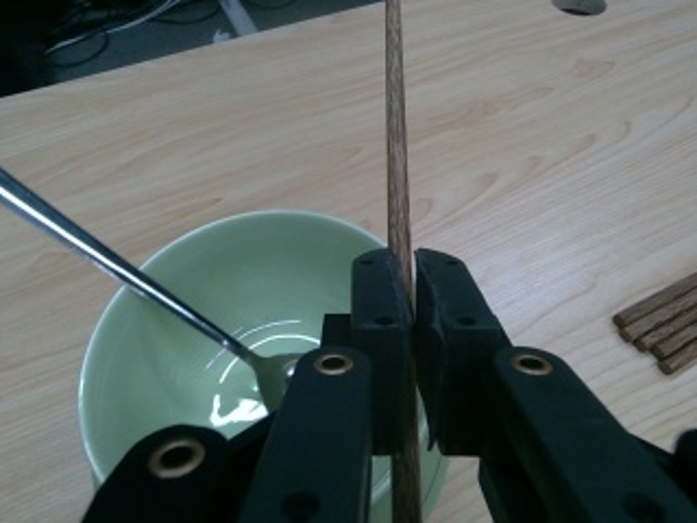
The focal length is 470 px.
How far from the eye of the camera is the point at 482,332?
0.079 metres

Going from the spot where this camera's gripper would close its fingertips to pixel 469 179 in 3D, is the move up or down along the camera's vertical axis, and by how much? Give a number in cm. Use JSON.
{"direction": "up", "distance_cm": 6.0}

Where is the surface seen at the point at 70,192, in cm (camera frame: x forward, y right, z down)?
(30.4, -17.7, -4.4)

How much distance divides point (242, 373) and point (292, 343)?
26mm

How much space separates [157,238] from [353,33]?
252mm

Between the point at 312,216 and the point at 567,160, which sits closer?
the point at 312,216

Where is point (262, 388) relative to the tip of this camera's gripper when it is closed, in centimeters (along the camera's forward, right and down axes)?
(7.7, -4.6, 4.4)

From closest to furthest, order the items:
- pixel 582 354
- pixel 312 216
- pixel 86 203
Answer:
pixel 312 216, pixel 582 354, pixel 86 203

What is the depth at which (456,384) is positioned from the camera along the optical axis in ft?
0.261

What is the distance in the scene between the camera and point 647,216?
28.1 centimetres

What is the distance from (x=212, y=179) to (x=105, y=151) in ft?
0.275

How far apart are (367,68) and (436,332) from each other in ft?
1.111

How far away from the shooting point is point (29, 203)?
162 millimetres

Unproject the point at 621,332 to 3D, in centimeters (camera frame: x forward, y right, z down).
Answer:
(23.4, 13.8, 3.6)

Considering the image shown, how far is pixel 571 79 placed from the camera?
0.364m

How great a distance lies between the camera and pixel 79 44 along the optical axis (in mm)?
1575

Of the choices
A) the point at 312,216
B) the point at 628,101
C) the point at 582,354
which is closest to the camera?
the point at 312,216

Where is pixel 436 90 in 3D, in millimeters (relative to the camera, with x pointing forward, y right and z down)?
(358, 67, -130)

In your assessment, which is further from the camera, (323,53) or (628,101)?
(323,53)

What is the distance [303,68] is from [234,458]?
36.5cm

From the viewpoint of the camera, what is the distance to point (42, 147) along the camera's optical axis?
33.0cm

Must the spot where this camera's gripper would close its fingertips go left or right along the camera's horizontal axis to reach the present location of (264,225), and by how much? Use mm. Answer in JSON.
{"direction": "left", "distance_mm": 46}

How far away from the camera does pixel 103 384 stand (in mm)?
162

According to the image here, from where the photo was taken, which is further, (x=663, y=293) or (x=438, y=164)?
(x=438, y=164)

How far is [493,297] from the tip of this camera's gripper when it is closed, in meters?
0.153

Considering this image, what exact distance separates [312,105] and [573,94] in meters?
0.197

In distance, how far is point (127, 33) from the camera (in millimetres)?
1607
